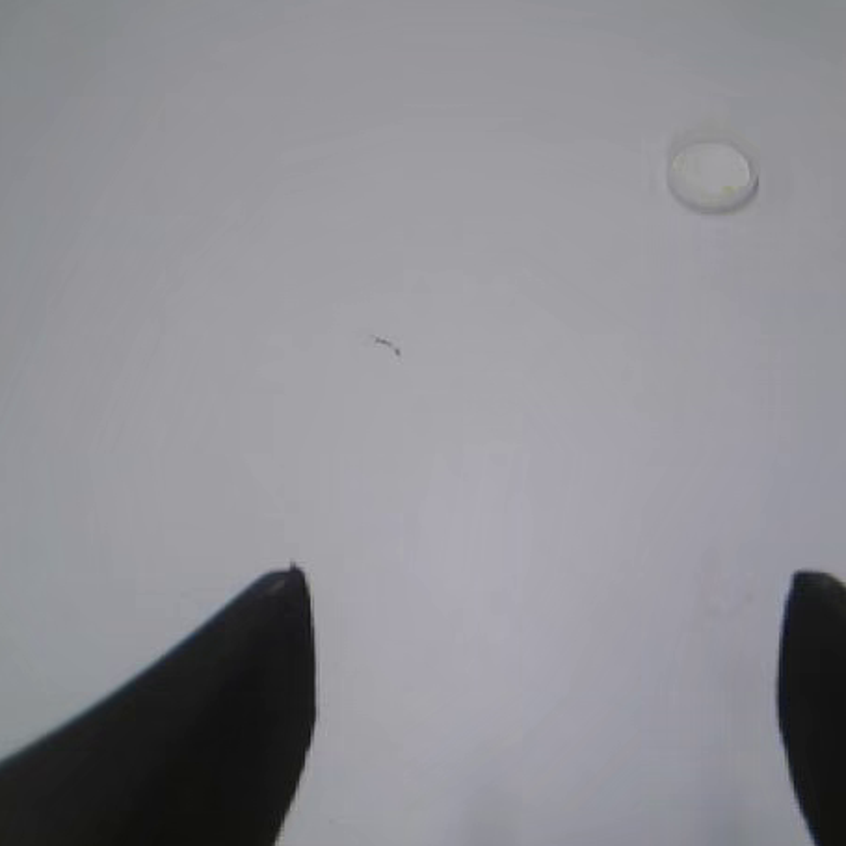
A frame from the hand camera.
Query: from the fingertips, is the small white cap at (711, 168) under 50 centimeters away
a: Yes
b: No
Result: a
